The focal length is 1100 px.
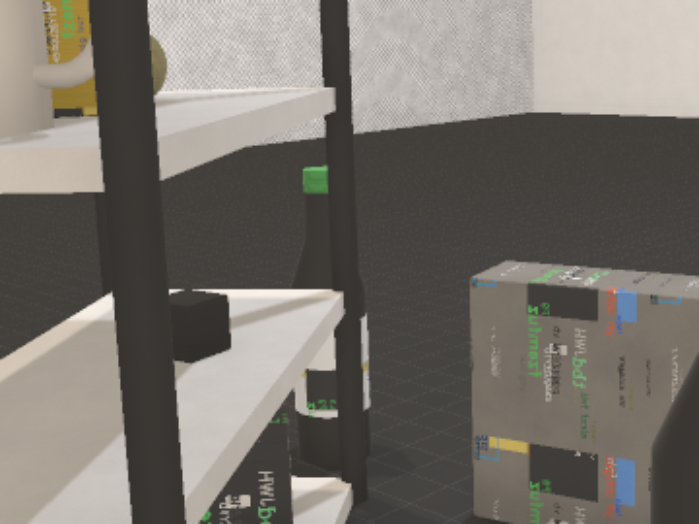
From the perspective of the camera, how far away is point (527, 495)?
73.8 centimetres

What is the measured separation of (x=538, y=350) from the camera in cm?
71.2

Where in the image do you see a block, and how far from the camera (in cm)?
(199, 325), 61.1 cm

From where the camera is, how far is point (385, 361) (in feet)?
3.706

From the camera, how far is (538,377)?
2.349 ft

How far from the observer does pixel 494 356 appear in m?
0.731

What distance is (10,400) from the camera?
1.840 feet

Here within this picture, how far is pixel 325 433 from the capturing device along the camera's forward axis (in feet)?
2.820

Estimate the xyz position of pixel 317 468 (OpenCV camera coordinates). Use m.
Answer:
(-0.025, 0.161, 0.861)

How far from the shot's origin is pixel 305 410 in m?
0.863
